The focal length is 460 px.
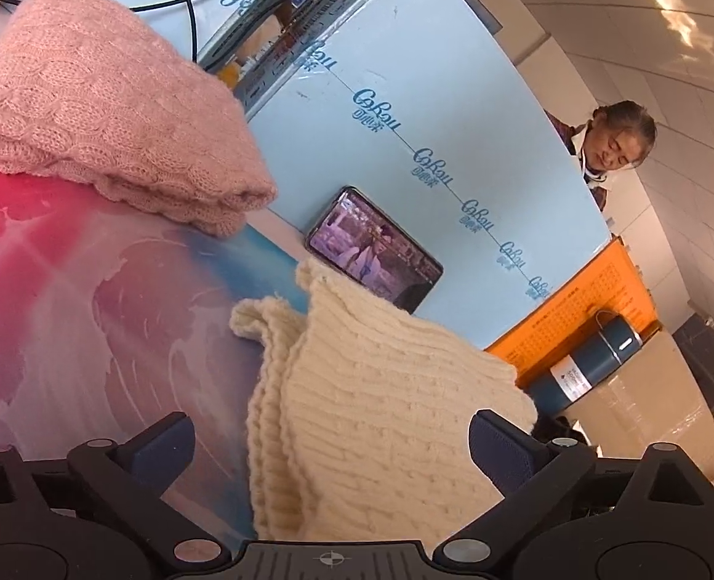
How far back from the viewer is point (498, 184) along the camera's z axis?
0.483 meters

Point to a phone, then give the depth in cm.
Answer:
(373, 257), 47.8 cm

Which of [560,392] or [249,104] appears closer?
[249,104]

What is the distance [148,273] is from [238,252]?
0.339ft

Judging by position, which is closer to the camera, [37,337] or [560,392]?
[37,337]

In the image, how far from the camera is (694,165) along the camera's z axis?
295.4 centimetres

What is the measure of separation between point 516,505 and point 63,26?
0.287 m

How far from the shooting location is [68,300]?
0.547 ft

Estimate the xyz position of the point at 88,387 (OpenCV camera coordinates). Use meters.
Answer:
(-0.100, 0.036, 0.148)

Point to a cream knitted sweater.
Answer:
[382, 404]

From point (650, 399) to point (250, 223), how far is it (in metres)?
0.719

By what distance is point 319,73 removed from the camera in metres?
0.369

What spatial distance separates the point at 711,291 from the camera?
425.1 centimetres

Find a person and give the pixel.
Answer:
[616, 152]

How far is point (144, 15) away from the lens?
0.316 metres

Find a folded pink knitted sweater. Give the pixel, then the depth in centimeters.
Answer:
(111, 115), 20.4 centimeters

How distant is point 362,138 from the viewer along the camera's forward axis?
41.5 cm

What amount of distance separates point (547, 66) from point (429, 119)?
4.227m

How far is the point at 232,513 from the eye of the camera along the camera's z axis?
0.526ft

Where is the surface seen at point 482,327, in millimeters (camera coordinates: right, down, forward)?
(175, 51, 625)

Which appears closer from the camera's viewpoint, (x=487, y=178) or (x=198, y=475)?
(x=198, y=475)
